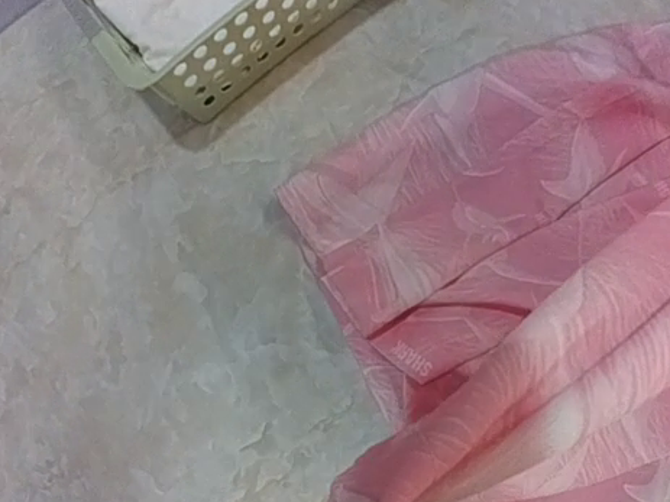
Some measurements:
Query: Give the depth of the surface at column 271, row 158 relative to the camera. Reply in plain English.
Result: The camera sees the surface at column 271, row 158 at a depth of 0.313 metres.
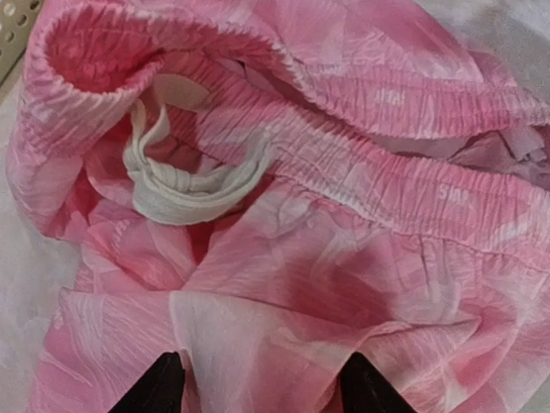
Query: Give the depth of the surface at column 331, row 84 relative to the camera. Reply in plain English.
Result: The camera sees the surface at column 331, row 84 at a depth of 0.141 metres.
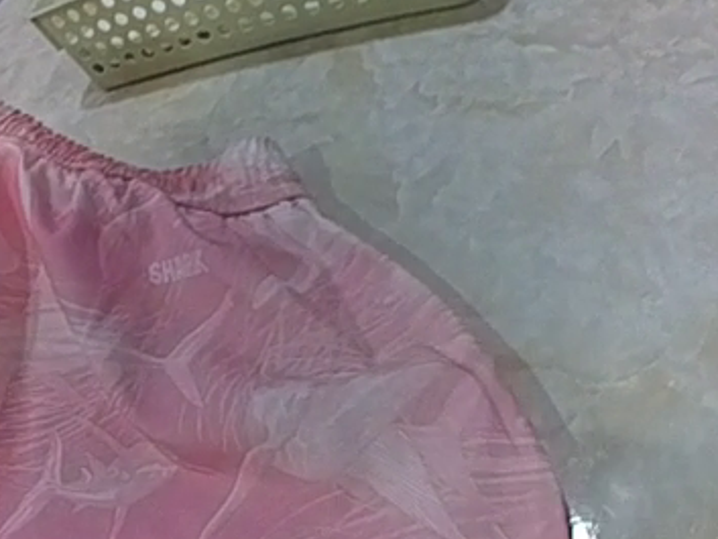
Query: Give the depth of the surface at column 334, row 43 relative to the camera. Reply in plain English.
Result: The camera sees the surface at column 334, row 43 at a depth of 0.388 metres.
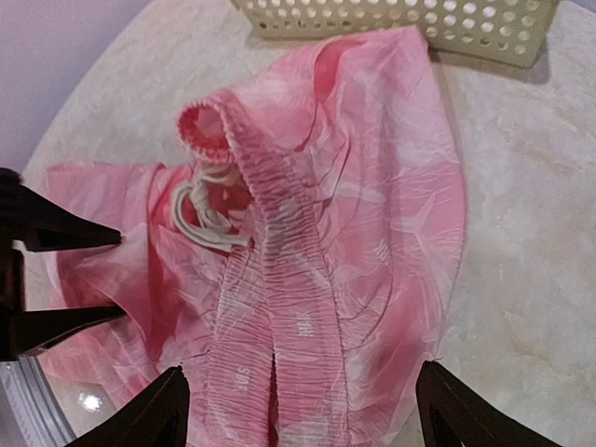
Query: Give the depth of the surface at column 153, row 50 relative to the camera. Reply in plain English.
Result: The camera sees the surface at column 153, row 50 at a depth of 0.377 metres.
